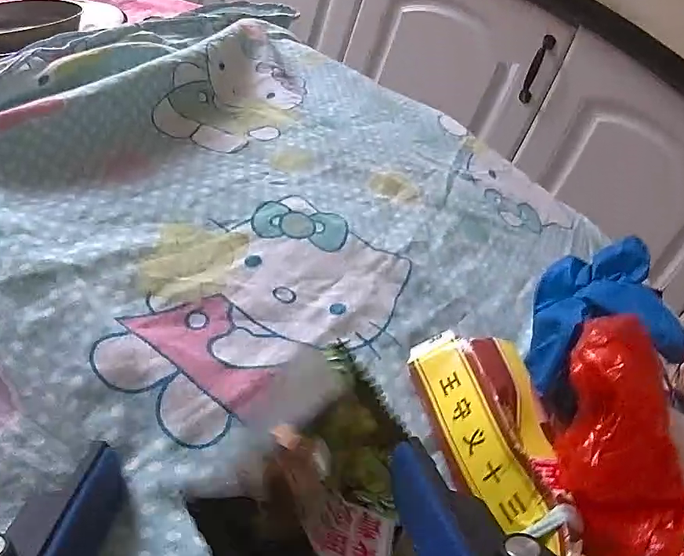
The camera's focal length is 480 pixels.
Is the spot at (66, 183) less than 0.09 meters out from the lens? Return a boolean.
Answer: False
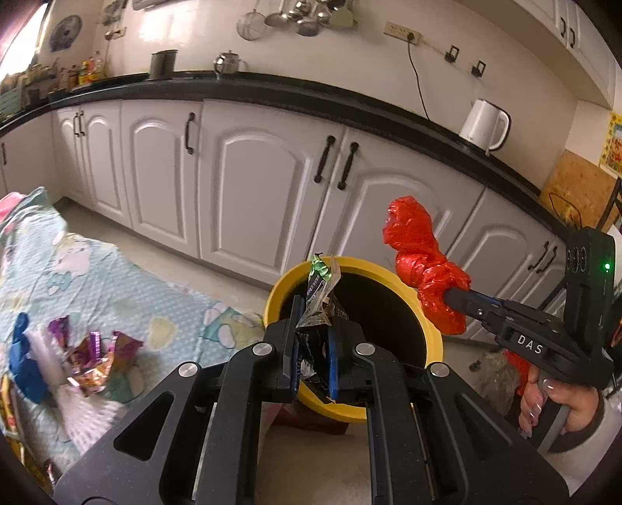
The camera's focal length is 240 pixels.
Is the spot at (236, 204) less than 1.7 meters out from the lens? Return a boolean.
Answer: True
